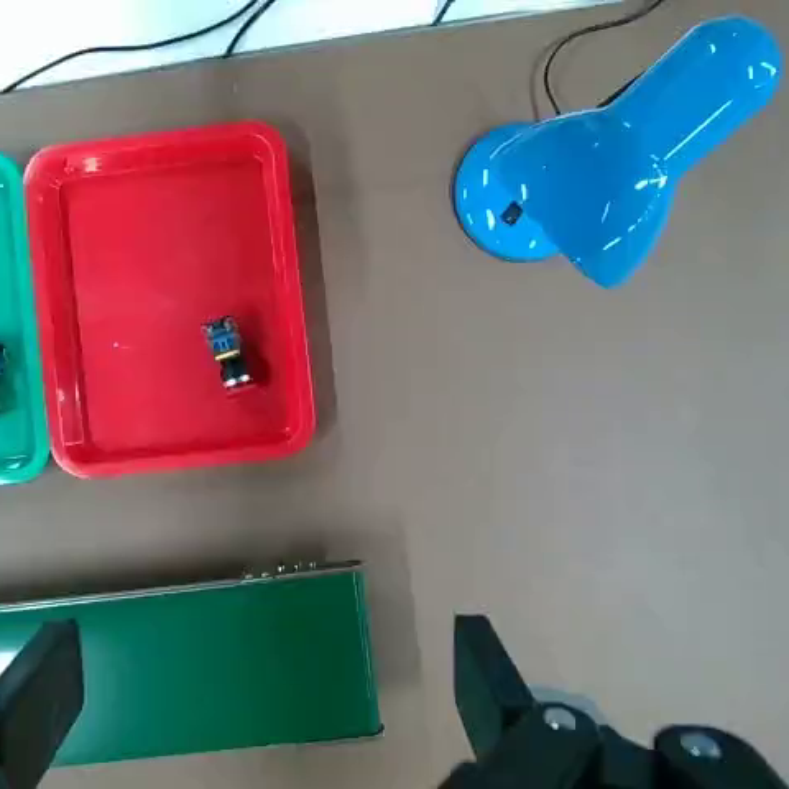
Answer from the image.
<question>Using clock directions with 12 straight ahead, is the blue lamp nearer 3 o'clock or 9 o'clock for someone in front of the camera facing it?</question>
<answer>9 o'clock</answer>
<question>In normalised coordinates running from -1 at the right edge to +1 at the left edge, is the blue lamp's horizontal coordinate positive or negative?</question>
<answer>negative</answer>
